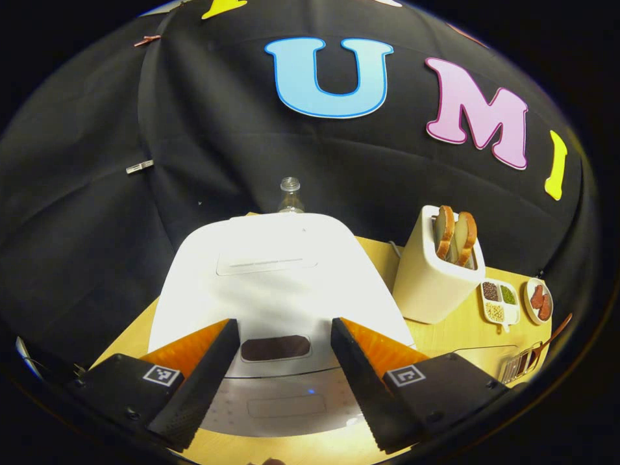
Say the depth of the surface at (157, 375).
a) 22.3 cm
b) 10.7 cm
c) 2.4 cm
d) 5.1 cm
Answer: d
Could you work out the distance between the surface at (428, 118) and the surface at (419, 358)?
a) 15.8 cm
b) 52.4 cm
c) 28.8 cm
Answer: b
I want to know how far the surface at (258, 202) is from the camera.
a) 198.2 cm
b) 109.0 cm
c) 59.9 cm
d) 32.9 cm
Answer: c
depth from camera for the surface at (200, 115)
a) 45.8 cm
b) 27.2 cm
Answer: a
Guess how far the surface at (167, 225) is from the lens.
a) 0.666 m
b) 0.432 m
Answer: a
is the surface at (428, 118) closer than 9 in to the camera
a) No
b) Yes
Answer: a
